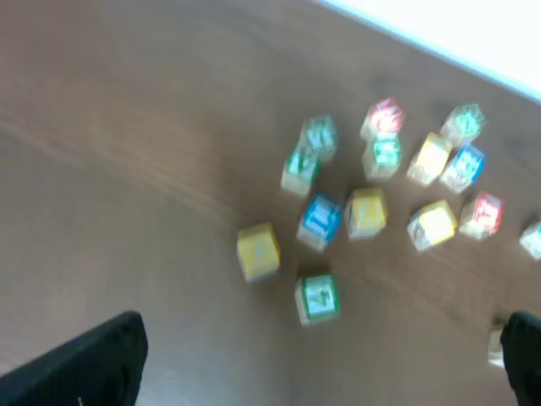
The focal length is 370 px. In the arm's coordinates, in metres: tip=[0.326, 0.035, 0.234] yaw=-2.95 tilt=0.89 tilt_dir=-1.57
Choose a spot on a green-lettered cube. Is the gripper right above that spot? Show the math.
Green-lettered cube: pixel (315, 293)
Going straight down, the gripper lands at: (253, 353)
Gap right in the image ≈ 0.047 m
Gap up in the image ≈ 0.048 m
Image right, in the arm's axes = (cos(yaw), sin(yaw)) = (cos(-2.95), sin(-2.95)) = (-0.982, -0.190)
Image up, in the arm's axes = (-sin(yaw), cos(yaw)) = (0.190, -0.982)
Move = gap right * image right + gap up * image up = 0.047 * (-0.982, -0.190) + 0.048 * (0.190, -0.982) = (-0.037, -0.056) m
New position = tip + move = (0.326, 0.035) + (-0.037, -0.056) = (0.289, -0.021) m
Distance to move = sqrt((-0.037)^2 + (-0.056)^2) = 0.067 m
Lined up (within 0.02 m)? 0.067 >= 0.02, so no
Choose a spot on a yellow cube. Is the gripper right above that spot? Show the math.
Yellow cube: pixel (257, 246)
Going straight down, the gripper lands at: (253, 353)
Gap right in the image ≈ -0.005 m
Gap up in the image ≈ 0.086 m
Image right, in the arm's axes = (cos(yaw), sin(yaw)) = (cos(-2.95), sin(-2.95)) = (-0.982, -0.190)
Image up, in the arm's axes = (-sin(yaw), cos(yaw)) = (0.190, -0.982)
Move = gap right * image right + gap up * image up = -0.005 * (-0.982, -0.190) + 0.086 * (0.190, -0.982) = (0.021, -0.084) m
New position = tip + move = (0.326, 0.035) + (0.021, -0.084) = (0.347, -0.049) m
Distance to move = sqrt(0.021^2 + (-0.084)^2) = 0.087 m
Lined up (within 0.02 m)? 0.087 >= 0.02, so no
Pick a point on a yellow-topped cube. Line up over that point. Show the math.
Yellow-topped cube: pixel (433, 223)
Going straight down, the gripper lands at: (253, 353)
Gap right in the image ≈ 0.165 m
Gap up in the image ≈ 0.123 m
Image right, in the arm's axes = (cos(yaw), sin(yaw)) = (cos(-2.95), sin(-2.95)) = (-0.982, -0.190)
Image up, in the arm's axes = (-sin(yaw), cos(yaw)) = (0.190, -0.982)
Move = gap right * image right + gap up * image up = 0.165 * (-0.982, -0.190) + 0.123 * (0.190, -0.982) = (-0.139, -0.152) m
New position = tip + move = (0.326, 0.035) + (-0.139, -0.152) = (0.187, -0.117) m
Distance to move = sqrt((-0.139)^2 + (-0.152)^2) = 0.206 m
Lined up already (within 0.02 m)? 0.206 >= 0.02, so no
